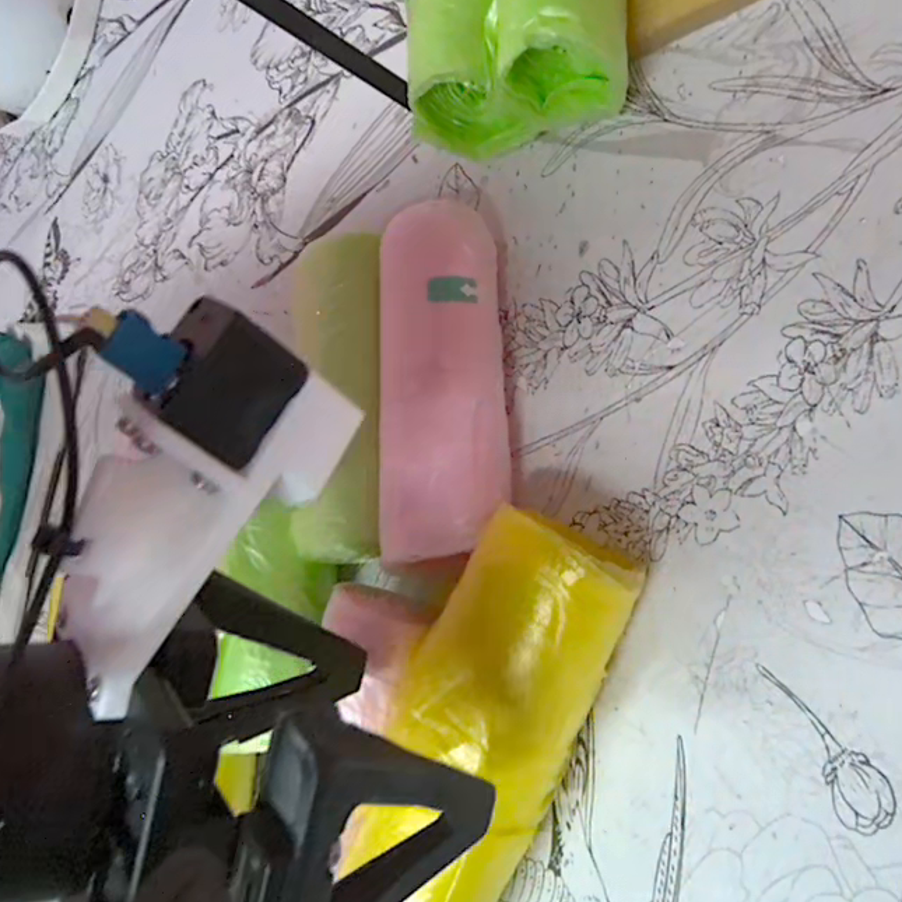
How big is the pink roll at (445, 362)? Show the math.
Real span ≈ 13.5 cm
Edge pixels: (445, 200), (445, 555)
Apparent span = 555 - 200 = 355 px
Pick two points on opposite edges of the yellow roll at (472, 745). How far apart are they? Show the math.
Real span ≈ 6.2 cm
Edge pixels: (390, 711), (558, 781)
Apparent span = √((558 - 390)² + (781 - 711)²) = 182 px
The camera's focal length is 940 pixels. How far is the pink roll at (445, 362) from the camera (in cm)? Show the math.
Depth = focal length · real span / apparent span = 940 · 13.5 / 355 = 35.7 cm
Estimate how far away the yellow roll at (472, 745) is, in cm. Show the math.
Depth = focal length · real span / apparent span = 940 · 6.2 / 182 = 32.0 cm
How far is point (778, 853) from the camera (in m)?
0.288
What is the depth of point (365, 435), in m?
0.390
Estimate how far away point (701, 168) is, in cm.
35.9
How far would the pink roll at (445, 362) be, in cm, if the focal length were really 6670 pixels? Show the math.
Depth = focal length · real span / apparent span = 6670 · 13.5 / 355 = 253.6 cm
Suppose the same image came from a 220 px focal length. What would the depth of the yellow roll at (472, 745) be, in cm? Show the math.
Depth = focal length · real span / apparent span = 220 · 6.2 / 182 = 7.5 cm
